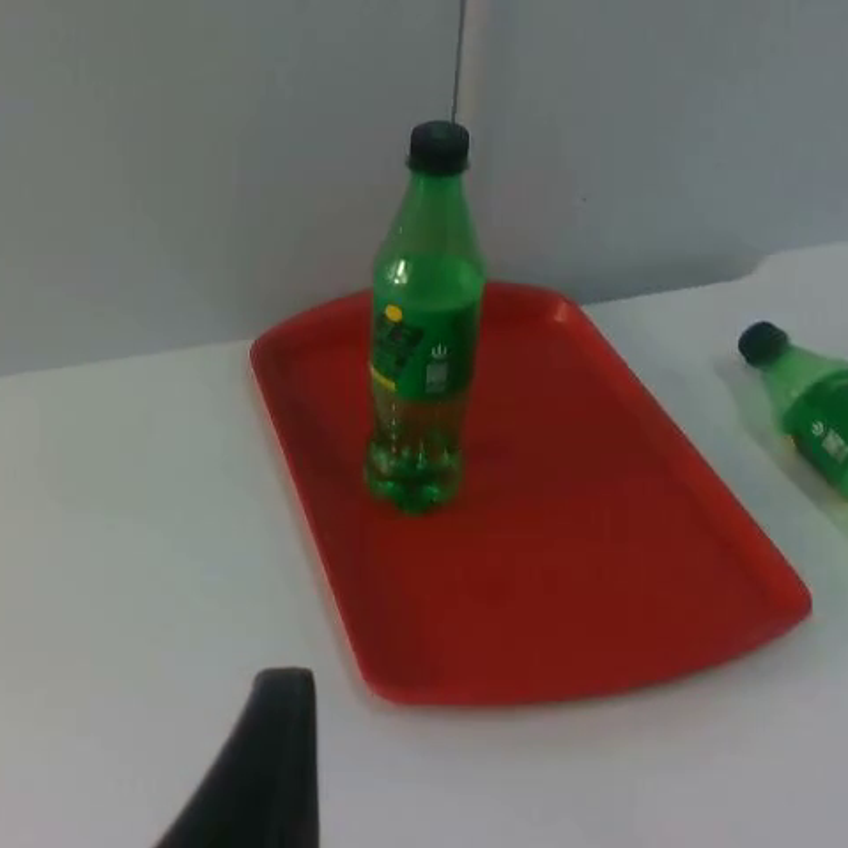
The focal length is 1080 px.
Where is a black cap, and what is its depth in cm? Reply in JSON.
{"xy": [439, 142], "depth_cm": 52.8}
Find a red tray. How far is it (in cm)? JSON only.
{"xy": [593, 565], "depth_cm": 63.6}
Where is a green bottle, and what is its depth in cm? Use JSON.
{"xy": [809, 385], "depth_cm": 68.9}
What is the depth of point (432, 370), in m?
0.59
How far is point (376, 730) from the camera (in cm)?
55.2
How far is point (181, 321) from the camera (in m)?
0.79
